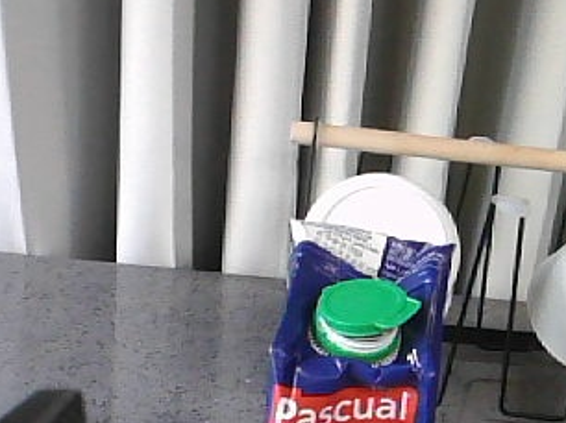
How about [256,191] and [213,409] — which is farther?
[256,191]

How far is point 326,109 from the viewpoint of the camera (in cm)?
68.7

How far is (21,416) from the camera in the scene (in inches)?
3.86

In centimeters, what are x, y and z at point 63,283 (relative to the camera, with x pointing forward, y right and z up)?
(69.7, -16.1, -5.4)

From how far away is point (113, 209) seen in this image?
0.760m

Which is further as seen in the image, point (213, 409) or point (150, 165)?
point (150, 165)

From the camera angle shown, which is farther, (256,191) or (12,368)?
(256,191)

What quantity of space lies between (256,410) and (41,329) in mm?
168

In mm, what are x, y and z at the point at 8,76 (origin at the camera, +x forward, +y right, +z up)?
(664, -191, 95)

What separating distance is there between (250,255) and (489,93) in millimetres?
228

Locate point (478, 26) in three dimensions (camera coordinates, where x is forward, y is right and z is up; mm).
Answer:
(659, 144, 137)

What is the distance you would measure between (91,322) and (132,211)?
0.104 m

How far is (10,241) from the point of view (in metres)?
0.731

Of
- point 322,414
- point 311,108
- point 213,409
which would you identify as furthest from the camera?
point 311,108

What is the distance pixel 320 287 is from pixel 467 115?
408 mm

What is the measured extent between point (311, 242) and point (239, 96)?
1.221 ft

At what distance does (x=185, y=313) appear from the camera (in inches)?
26.37

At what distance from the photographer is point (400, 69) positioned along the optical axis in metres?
0.680

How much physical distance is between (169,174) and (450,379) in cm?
26.1

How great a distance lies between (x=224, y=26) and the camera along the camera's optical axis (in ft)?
2.239

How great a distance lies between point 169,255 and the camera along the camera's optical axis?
28.75 inches

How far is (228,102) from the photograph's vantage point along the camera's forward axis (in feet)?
2.332

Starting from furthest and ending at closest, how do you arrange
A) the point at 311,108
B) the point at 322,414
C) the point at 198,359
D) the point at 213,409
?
1. the point at 311,108
2. the point at 198,359
3. the point at 213,409
4. the point at 322,414
